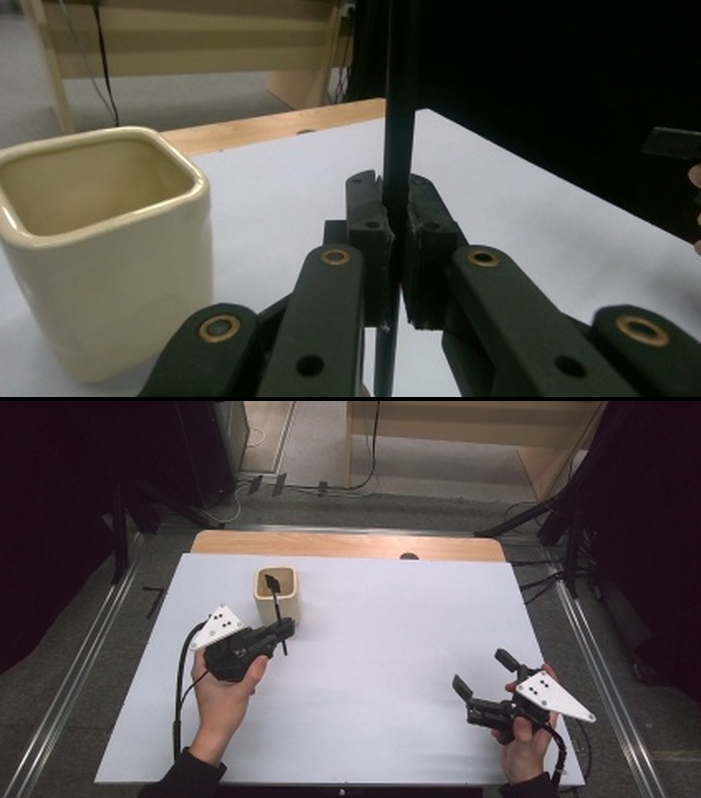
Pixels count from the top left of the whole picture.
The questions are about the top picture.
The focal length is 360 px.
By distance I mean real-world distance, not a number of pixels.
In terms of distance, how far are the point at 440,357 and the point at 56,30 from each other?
151.1cm

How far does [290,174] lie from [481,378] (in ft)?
1.142

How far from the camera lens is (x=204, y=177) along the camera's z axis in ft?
0.593

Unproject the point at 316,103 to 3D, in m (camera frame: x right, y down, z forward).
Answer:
(-0.191, -0.537, 2.026)

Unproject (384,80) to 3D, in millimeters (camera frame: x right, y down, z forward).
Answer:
(145, -506, 1534)

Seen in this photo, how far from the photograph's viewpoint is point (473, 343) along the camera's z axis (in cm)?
7.3

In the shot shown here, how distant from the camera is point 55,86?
126.8cm

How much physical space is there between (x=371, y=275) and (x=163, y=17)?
1594 millimetres

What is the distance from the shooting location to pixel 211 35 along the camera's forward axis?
148.6 centimetres

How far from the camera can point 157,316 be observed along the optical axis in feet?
0.622

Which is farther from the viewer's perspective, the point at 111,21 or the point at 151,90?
the point at 151,90

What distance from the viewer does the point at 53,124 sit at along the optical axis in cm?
161.6

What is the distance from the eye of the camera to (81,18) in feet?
3.842

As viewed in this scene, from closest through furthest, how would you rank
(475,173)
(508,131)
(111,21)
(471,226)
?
1. (471,226)
2. (475,173)
3. (508,131)
4. (111,21)

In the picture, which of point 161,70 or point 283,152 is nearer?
point 283,152

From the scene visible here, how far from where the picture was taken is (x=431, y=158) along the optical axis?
1.630ft

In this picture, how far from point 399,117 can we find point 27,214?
0.202 metres
